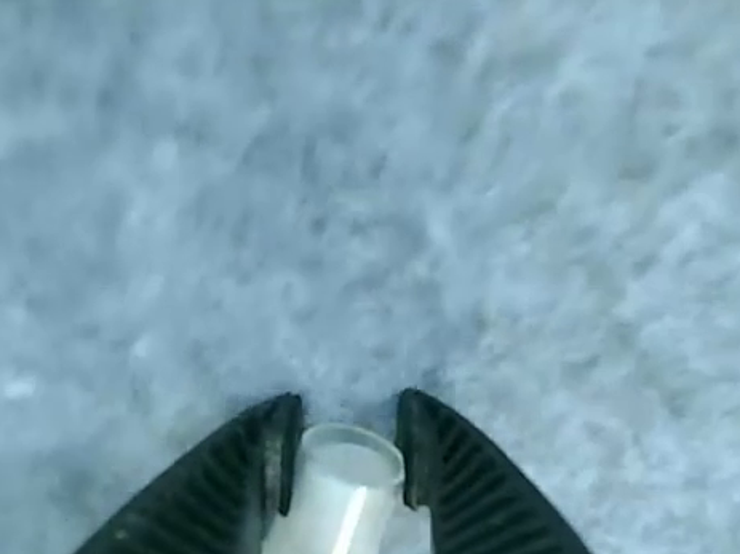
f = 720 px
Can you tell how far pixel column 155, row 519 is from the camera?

9.5 centimetres

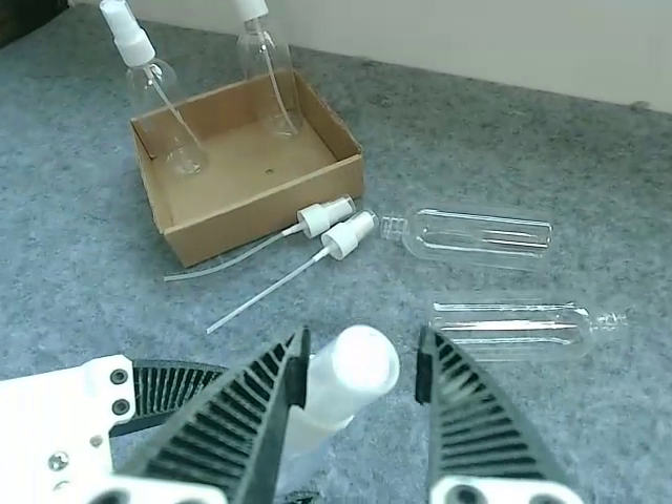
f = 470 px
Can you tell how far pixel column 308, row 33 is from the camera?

51.9 centimetres

